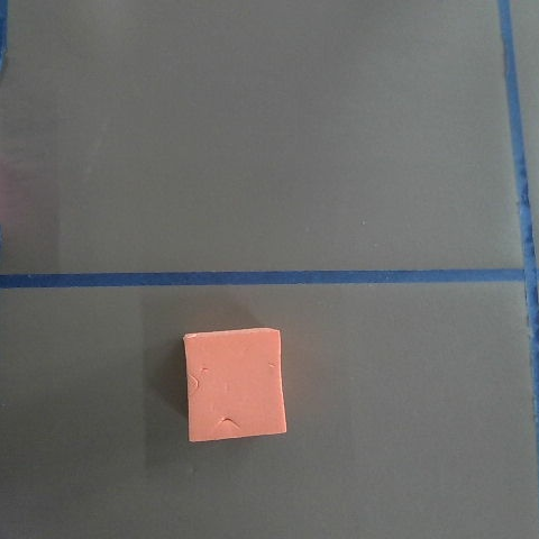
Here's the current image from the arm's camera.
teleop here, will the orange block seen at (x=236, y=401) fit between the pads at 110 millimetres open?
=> yes
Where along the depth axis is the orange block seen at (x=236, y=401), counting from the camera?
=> Estimated at 31.3 centimetres.
